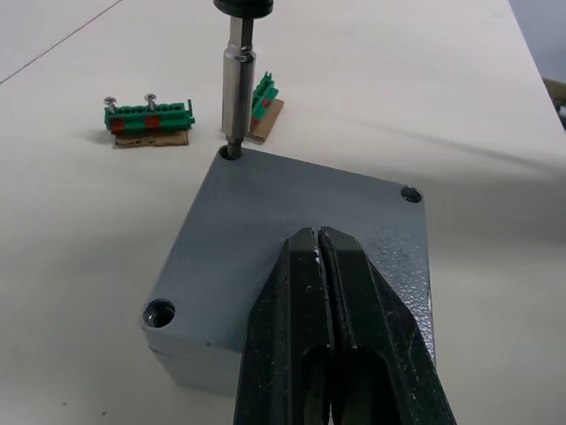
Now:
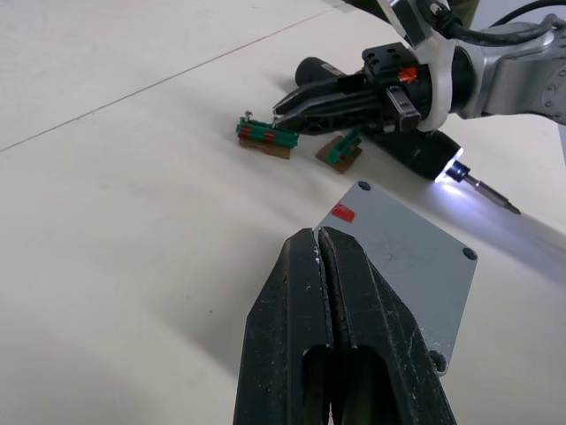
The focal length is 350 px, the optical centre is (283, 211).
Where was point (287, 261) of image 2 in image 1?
on the gripper
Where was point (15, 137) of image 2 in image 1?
out of view
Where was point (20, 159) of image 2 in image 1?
out of view
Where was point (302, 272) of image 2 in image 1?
on the gripper
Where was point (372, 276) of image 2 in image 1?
on the gripper
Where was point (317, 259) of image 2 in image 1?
on the gripper
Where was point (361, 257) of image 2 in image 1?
on the gripper
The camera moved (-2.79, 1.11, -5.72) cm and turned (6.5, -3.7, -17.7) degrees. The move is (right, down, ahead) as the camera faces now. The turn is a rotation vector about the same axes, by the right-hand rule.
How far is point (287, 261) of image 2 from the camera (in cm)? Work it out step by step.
Same point in image 1: it moves with the camera, so can't triangulate
Depth ≈ 7.5 cm
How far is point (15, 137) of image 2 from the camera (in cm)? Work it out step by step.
Same point in image 1: out of view, so can't triangulate
Depth ≈ 21.8 cm
